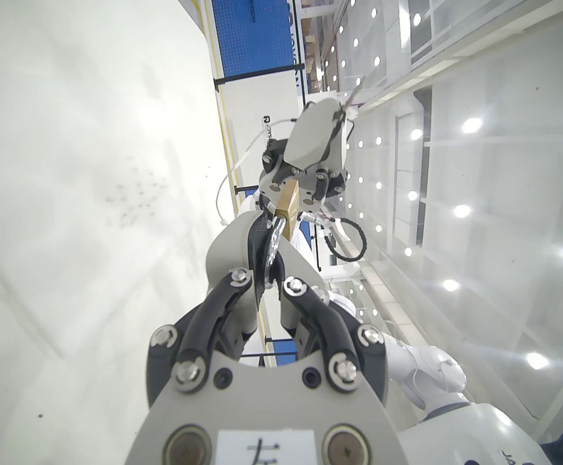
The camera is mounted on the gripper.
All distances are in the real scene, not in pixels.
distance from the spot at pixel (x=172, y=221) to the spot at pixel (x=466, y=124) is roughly 632.3 cm
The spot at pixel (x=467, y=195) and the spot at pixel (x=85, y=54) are 632.9 cm apart.
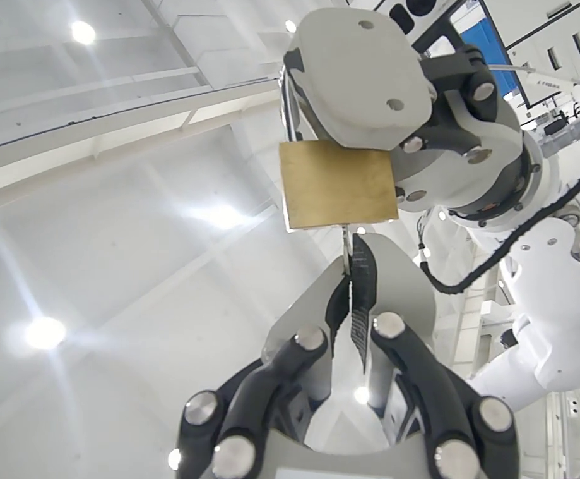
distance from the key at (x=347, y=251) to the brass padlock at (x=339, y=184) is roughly 3.3 cm
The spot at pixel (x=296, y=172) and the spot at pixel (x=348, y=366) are 388.1 cm apart.
